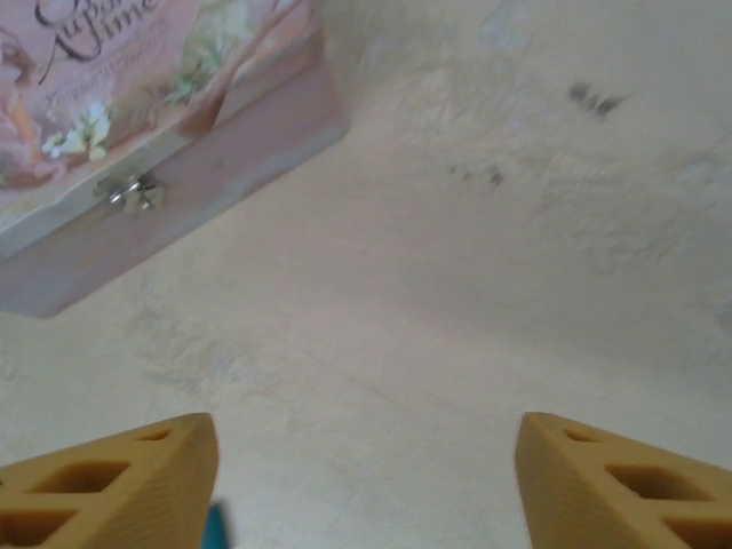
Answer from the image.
1. What's the z-distance of the spot at pixel (297, 134) from the camera in cm? Reply in plain English.
The camera is 25.7 centimeters from the spot at pixel (297, 134).
2. Please tell me the depth of the spot at pixel (339, 427) as seen from the camera. I need it in cm. Reply in plain English.
About 24.1 centimeters from the camera.
3. I need to know: is the spot at pixel (133, 144) over 9 centimeters from the camera? Answer yes or no.
yes
